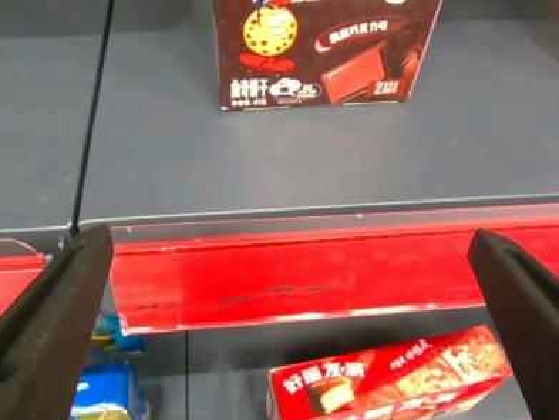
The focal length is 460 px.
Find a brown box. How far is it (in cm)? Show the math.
Pixel: (312, 51)
Opposite edges: (219, 54), (423, 54)
Span in pixels = 423 - 219 = 204 px
True span ≈ 8.7 cm
Depth = focal length × true span / span in pixels = 460 × 8.7 / 204 = 19.6 cm
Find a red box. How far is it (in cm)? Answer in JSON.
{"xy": [343, 396], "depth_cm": 44.1}
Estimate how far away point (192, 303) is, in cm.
18.6
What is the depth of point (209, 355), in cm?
56.6
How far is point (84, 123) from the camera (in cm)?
20.7
